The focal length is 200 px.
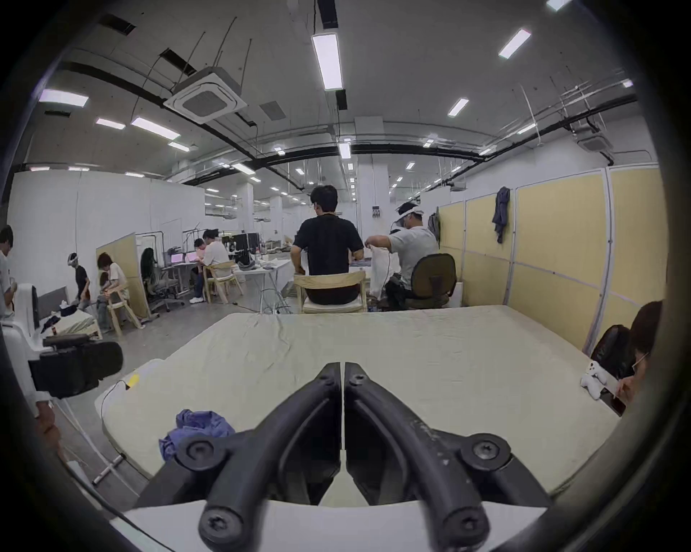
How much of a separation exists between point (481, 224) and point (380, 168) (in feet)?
17.400

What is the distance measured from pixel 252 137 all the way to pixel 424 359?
8.457m

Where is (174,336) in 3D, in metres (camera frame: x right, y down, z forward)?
(-2.110, 0.743, 1.859)

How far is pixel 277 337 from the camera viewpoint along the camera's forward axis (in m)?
0.977

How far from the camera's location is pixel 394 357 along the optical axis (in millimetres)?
779

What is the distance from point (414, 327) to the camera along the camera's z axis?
3.356 ft

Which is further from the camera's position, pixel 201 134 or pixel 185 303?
pixel 201 134

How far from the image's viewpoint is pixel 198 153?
18.052 ft

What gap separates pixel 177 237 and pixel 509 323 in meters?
5.999

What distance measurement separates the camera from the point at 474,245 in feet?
6.853

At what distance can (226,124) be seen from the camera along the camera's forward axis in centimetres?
465.0

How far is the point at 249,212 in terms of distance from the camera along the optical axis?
713.8 cm

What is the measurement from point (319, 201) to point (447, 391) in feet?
4.814

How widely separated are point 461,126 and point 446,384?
8.550 metres

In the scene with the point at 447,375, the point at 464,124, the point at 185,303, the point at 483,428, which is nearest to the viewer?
the point at 483,428

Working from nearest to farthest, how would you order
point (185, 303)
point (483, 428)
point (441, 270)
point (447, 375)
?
point (483, 428)
point (447, 375)
point (441, 270)
point (185, 303)

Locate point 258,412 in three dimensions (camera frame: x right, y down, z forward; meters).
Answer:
(-0.269, 0.418, 0.503)

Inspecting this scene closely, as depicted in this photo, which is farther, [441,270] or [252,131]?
[252,131]

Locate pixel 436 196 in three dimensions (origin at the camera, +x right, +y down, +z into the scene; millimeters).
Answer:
(1650, -1470, 3325)

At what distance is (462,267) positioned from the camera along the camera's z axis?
2412mm

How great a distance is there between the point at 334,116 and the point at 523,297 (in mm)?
6786

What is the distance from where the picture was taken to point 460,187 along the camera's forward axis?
23.536ft

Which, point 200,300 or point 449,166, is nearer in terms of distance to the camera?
point 200,300
